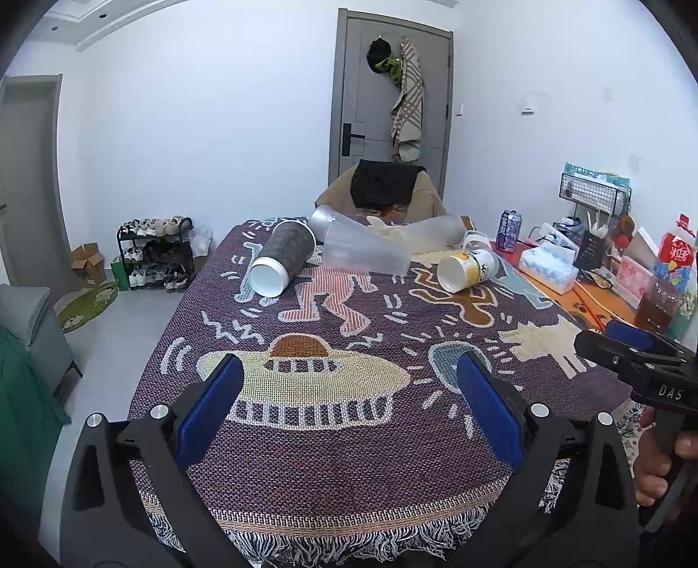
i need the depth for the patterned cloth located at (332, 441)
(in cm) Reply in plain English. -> Its depth is about 20.7 cm.
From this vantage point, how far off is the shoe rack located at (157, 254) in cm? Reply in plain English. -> About 163.5 cm.
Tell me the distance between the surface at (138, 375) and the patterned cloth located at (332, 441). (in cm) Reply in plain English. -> ~141.6 cm
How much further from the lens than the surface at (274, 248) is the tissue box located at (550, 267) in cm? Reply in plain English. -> The tissue box located at (550, 267) sits 8.3 cm further back.
